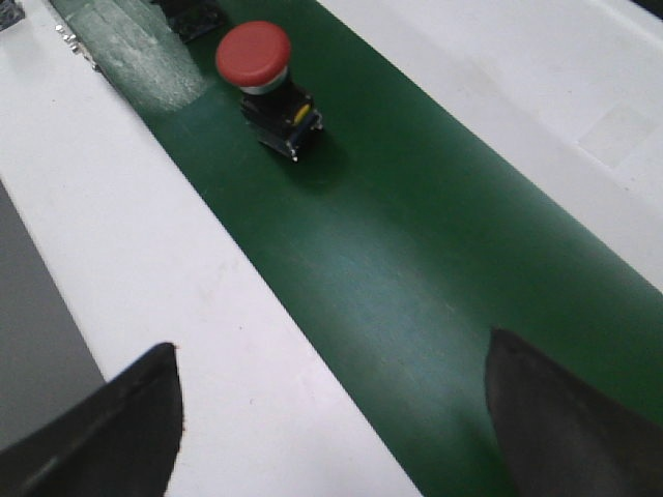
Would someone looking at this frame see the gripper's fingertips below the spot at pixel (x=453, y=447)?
no
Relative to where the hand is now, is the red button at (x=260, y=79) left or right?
left
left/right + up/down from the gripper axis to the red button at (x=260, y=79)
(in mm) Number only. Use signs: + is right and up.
[-37, 55]
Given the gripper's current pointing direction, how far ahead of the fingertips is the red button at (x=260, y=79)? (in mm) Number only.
159
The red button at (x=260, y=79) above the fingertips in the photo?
yes
